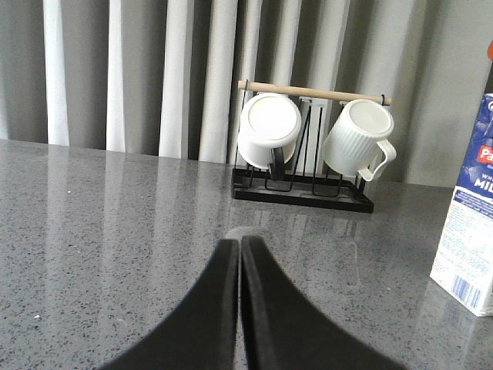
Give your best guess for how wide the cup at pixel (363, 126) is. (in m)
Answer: 0.099 metres.
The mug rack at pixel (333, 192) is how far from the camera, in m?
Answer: 0.666 metres.
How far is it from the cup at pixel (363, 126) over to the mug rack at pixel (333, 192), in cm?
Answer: 16.3 centimetres.
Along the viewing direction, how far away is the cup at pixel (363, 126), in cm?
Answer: 53.9 centimetres.
